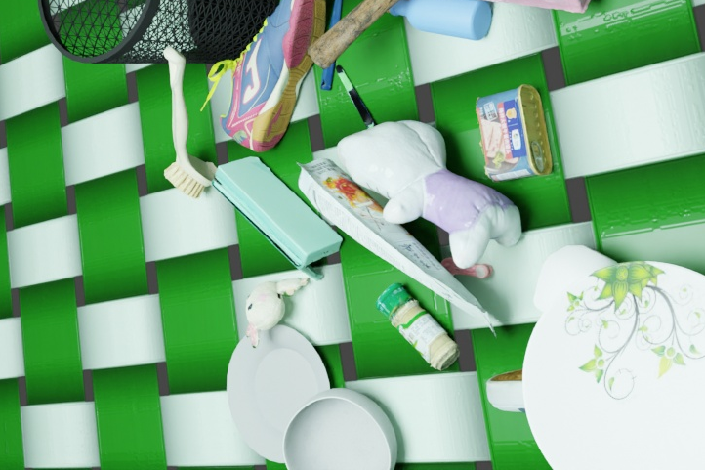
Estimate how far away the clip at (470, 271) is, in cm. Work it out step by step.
Edge pixels: (441, 263), (493, 272)
Real size across the line of sight: about 6.0 cm
Apparent size = sqrt((493 - 441)^2 + (272 - 263)^2) = 53 px
Focal length: about 900 px
Distance from the camera = focal length * real size / apparent size = 900 * 6.0 / 53 = 101.9 cm
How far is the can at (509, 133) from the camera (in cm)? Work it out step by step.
Edge pixels: (507, 90), (520, 177)
Real size across the line of sight: about 9.6 cm
Apparent size = sqrt((520 - 507)^2 + (177 - 90)^2) = 88 px
Distance from the camera = focal length * real size / apparent size = 900 * 9.6 / 88 = 98.2 cm
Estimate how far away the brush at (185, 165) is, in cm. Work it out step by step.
Edge pixels: (185, 59), (185, 195)
Real size across the line of sight: about 17.5 cm
Apparent size = 195 - 59 = 136 px
Distance from the camera = focal length * real size / apparent size = 900 * 17.5 / 136 = 115.8 cm
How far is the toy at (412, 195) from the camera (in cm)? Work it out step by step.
Edge pixels: (348, 135), (479, 261)
Real size across the line of sight: about 19.9 cm
Apparent size = sqrt((479 - 348)^2 + (261 - 135)^2) = 182 px
Distance from the camera = focal length * real size / apparent size = 900 * 19.9 / 182 = 98.4 cm
